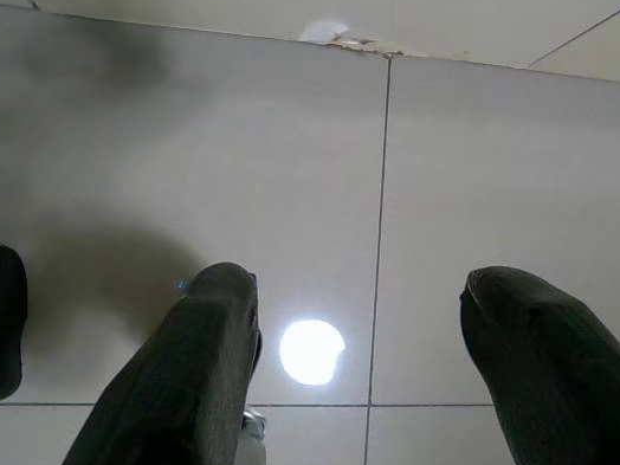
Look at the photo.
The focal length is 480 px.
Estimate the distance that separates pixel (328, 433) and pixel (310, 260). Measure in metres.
0.257

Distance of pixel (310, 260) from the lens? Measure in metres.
0.693

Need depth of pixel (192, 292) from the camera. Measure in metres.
0.084

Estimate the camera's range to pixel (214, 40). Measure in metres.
0.661

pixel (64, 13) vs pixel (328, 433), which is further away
pixel (328, 433)

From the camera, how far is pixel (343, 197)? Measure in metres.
0.699

